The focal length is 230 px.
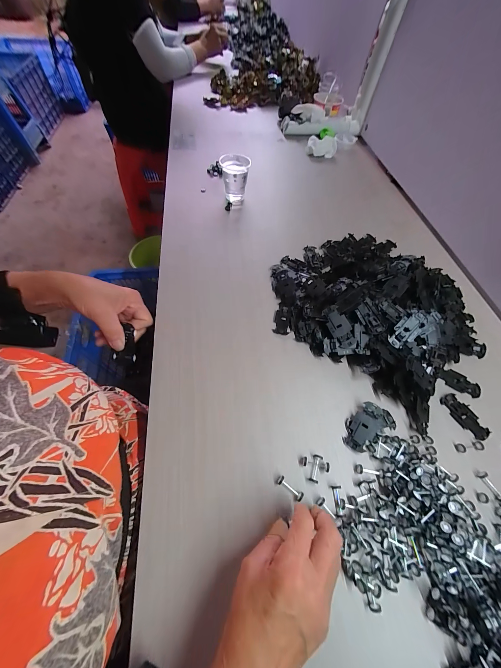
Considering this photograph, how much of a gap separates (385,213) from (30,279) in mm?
786

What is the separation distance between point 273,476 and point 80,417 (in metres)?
0.219

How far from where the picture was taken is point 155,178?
64.13 inches

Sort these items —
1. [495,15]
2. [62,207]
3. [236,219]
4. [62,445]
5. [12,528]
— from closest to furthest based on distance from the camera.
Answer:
1. [12,528]
2. [62,445]
3. [236,219]
4. [495,15]
5. [62,207]

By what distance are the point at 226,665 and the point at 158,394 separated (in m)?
0.249

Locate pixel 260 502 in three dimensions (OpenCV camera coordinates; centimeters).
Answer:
(1.2, 19.2, 26.5)

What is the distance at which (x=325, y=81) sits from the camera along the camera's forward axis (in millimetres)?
725

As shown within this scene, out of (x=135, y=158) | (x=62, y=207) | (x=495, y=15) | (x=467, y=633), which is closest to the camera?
(x=467, y=633)

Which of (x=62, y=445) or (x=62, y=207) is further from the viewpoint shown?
(x=62, y=207)

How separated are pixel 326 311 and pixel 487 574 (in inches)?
12.87

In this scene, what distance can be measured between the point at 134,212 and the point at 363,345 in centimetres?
155.1

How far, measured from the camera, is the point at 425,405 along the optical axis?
0.321 meters

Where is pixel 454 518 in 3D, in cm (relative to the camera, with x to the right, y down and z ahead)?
(21.8, 19.7, 24.8)

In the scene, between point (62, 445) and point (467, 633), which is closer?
point (62, 445)

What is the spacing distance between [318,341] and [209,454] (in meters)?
0.221

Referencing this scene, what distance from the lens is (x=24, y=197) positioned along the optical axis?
162.0 centimetres

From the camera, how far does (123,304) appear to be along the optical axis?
31.7 centimetres

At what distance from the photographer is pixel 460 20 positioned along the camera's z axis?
24.95 inches

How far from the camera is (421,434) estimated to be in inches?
12.19

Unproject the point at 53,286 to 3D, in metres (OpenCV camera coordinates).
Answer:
(-0.248, -0.060, 0.293)

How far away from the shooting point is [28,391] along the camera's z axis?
0.668 ft

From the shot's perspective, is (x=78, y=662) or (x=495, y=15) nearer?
(x=78, y=662)

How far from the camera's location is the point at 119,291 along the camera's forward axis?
314 millimetres
